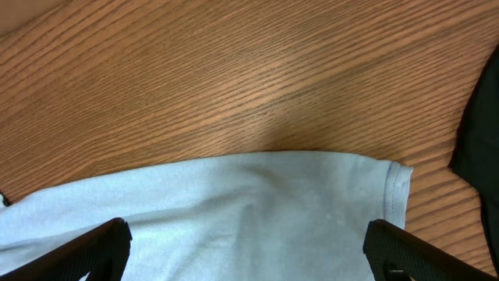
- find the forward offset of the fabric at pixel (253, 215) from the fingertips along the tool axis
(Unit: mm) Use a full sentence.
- Projected onto the approach axis, the distance from the fingertips to the fabric at pixel (253, 215) comes to 106 millimeters.
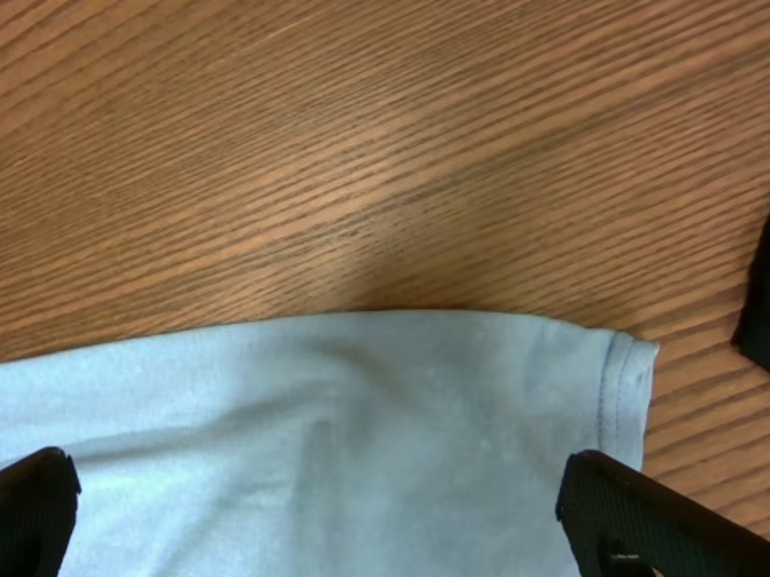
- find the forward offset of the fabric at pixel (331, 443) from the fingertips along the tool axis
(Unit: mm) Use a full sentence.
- Projected onto the approach axis, the distance from the fingertips to the fabric at pixel (331, 443) comes to 105 millimeters.
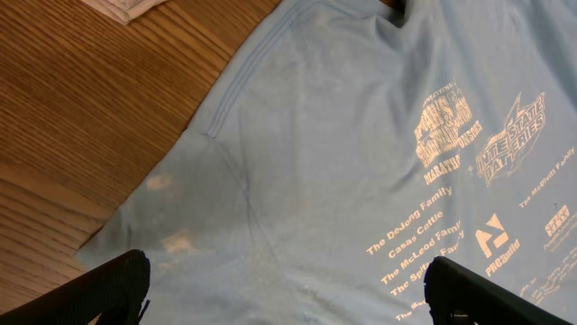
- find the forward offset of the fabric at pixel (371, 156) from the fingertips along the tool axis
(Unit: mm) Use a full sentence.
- Projected onto the approach axis, the distance from the fingertips to the fabric at pixel (371, 156) comes to 178 millimeters.
